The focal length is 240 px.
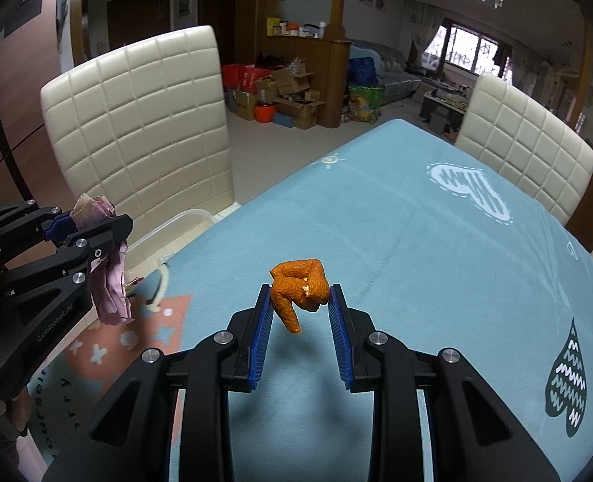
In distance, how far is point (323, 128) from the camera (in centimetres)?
209.6

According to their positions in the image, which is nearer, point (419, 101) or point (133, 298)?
point (133, 298)

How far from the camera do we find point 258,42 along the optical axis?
1.811 metres

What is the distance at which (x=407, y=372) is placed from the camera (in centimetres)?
5.7

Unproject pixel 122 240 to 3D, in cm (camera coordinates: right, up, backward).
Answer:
(-11.5, 0.0, -13.0)

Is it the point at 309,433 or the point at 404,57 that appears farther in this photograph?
the point at 404,57

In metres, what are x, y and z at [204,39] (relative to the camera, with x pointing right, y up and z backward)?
(-0.196, 0.416, -0.346)

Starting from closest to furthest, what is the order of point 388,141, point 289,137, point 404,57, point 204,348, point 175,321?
1. point 204,348
2. point 175,321
3. point 388,141
4. point 289,137
5. point 404,57

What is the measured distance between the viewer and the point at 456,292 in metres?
0.189

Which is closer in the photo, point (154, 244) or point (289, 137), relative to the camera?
point (154, 244)

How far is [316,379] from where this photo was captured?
0.473 feet

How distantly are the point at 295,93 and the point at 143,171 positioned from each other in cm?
190.7

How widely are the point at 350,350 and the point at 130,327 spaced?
0.174 m

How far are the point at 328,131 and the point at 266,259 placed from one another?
2.146m

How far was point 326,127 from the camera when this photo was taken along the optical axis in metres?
2.122

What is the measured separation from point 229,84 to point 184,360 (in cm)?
269.4

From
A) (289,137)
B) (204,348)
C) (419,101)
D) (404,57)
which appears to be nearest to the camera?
(204,348)

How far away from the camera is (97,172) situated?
1.125 ft

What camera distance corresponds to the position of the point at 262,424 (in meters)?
0.121

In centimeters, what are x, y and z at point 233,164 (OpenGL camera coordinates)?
(-45.2, 54.2, -163.7)

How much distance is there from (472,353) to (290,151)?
5.946 feet

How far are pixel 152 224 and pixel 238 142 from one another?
155.5cm

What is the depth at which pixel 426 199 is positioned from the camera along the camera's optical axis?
27.4 cm
